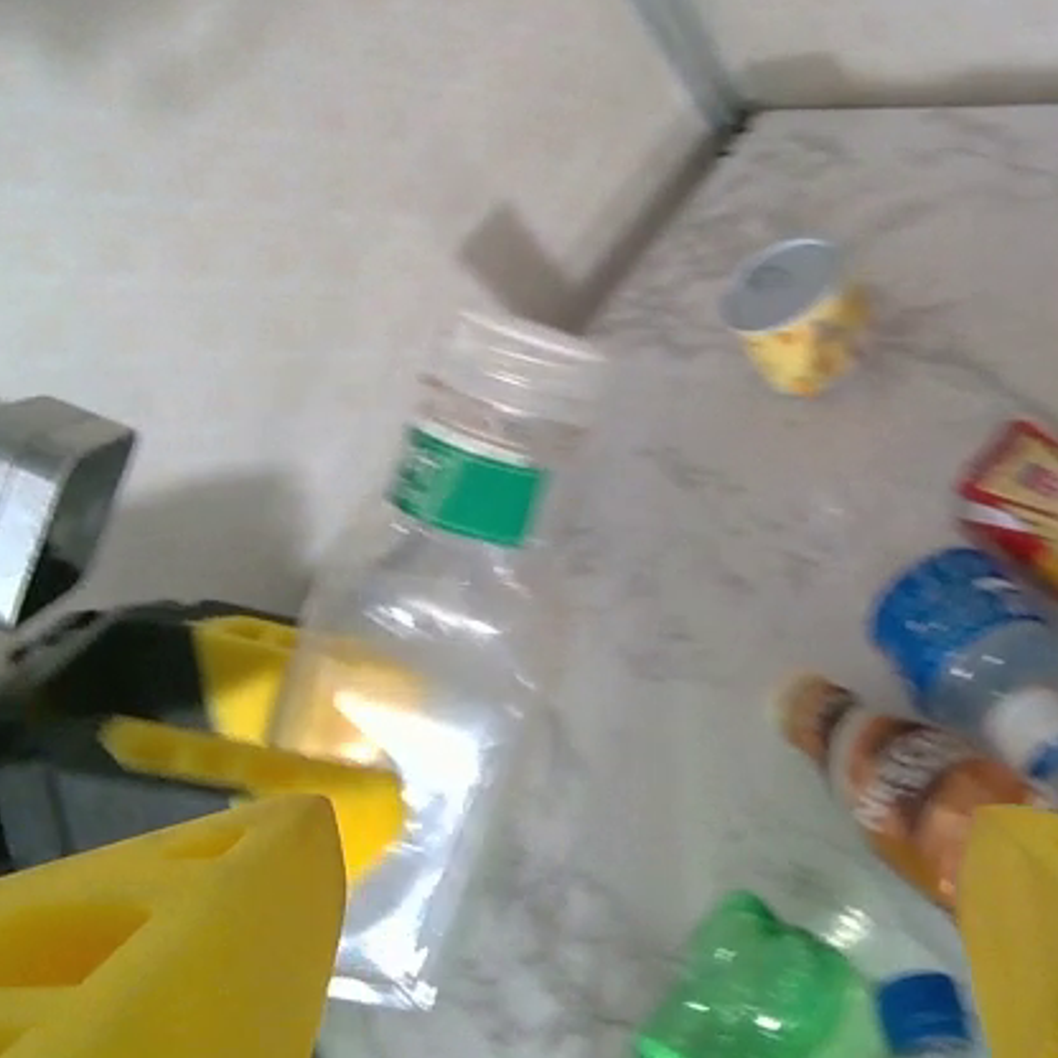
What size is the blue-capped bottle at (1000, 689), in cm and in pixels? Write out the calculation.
Real span ≈ 9.3 cm
Endpoints: (916, 566), (1057, 771)
Span in the image = √((1057 − 916)² + (771 − 566)²) = 249 px
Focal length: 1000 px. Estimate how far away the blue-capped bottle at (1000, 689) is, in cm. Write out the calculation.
Depth = focal length × real span ÷ span in the image = 1000 × 9.3 ÷ 249 = 37.3 cm
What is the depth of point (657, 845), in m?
0.476
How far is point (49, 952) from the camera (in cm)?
7.2
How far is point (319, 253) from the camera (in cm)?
70.9
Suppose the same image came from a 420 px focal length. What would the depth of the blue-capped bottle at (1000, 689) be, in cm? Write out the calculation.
Depth = focal length × real span ÷ span in the image = 420 × 9.3 ÷ 249 = 15.7 cm
